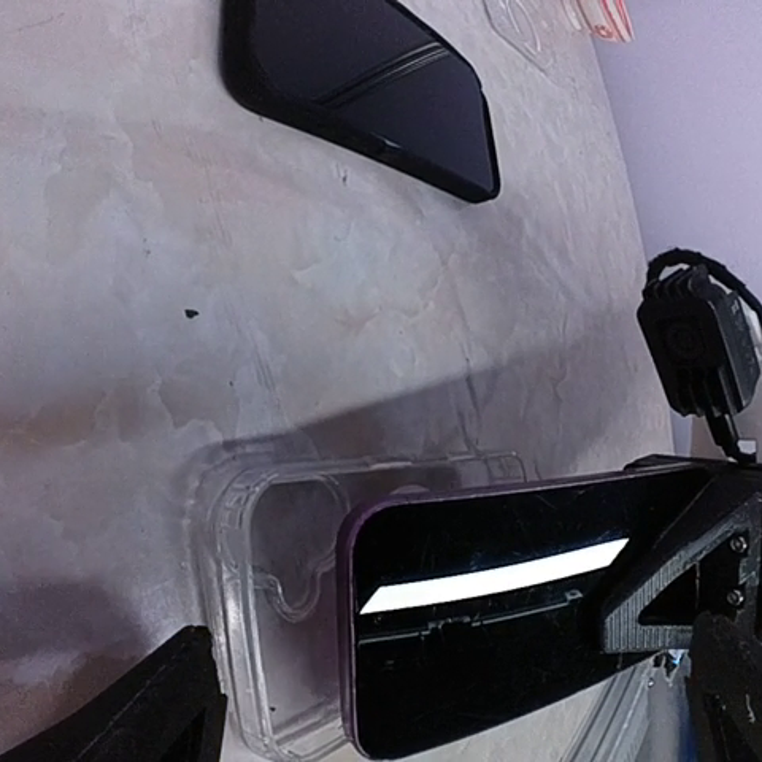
[request] Please say distance from gripper finger tip until the black phone at (354, 72). (Unit: m) Reply in plain English.
[reply] Straight-line range from the fingertips to the black phone at (354, 72): 0.170 m.
